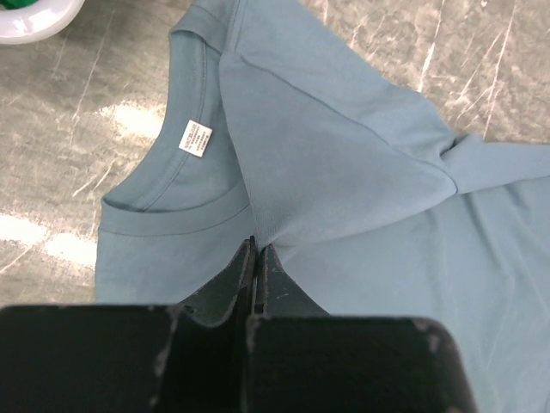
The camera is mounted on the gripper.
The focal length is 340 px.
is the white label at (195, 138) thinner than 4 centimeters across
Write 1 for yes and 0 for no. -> 1
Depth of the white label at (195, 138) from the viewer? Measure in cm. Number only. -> 29
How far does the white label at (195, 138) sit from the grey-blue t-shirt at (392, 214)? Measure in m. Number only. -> 0.19
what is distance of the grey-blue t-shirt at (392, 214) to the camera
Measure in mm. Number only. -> 306
